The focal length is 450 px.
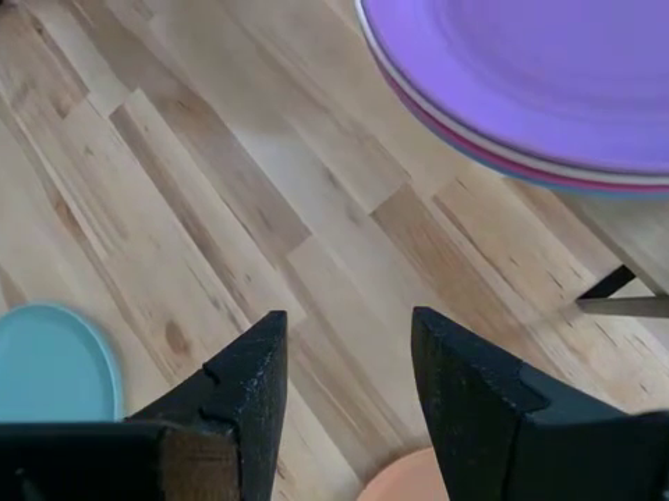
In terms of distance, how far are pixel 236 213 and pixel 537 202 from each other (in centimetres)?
23.9

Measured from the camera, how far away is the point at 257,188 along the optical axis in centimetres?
38.9

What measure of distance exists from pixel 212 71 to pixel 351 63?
132 mm

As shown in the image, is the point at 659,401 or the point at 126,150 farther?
the point at 126,150

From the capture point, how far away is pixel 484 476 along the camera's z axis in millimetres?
72

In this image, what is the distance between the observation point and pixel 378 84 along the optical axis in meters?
0.373

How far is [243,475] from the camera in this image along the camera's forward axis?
62 mm

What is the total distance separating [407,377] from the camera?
0.343 m

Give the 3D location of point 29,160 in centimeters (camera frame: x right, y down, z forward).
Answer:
(-32.3, -9.5, 45.6)

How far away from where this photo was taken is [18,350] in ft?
1.412

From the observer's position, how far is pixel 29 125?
461 mm

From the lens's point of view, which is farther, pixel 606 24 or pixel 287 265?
pixel 287 265

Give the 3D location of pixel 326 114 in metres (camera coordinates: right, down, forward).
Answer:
(-0.007, -0.114, 0.381)

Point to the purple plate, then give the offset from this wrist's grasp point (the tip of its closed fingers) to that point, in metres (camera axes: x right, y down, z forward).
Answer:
(579,70), offset (0.081, -0.081, 0.052)

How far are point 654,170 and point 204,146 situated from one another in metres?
0.354

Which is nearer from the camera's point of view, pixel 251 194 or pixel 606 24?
pixel 606 24

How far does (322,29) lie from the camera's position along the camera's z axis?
1.280ft

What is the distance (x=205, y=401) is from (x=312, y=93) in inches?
14.16
